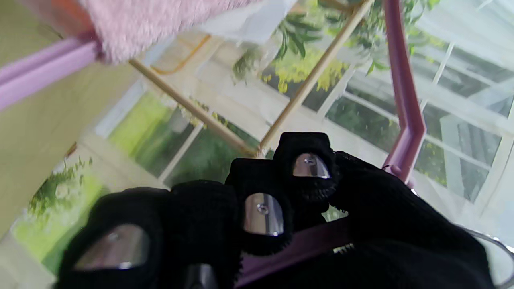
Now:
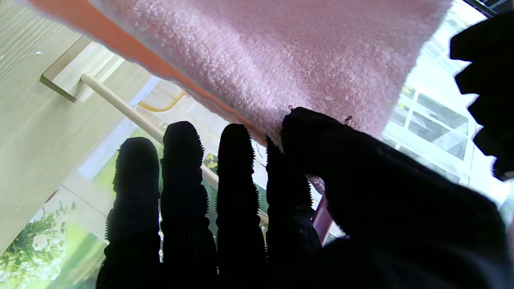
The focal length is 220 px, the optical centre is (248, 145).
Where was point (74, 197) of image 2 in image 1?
[92, 154]
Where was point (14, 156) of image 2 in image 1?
[27, 98]
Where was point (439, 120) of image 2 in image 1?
[479, 74]
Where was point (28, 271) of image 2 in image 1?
[51, 215]
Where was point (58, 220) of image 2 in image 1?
[77, 173]
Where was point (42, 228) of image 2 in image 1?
[64, 178]
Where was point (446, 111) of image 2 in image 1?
[488, 65]
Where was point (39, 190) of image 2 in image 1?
[57, 140]
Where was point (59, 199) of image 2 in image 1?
[78, 154]
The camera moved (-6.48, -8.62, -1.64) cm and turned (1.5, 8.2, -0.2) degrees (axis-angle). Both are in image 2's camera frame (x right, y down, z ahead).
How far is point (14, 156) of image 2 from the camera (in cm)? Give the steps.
Same point in image 1: (27, 98)
Lens distortion: too large to triangulate
Estimated depth ≈ 32.0 cm
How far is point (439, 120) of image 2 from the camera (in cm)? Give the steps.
Same point in image 1: (479, 74)
Lens distortion: too large to triangulate
Estimated depth ≈ 63.2 cm
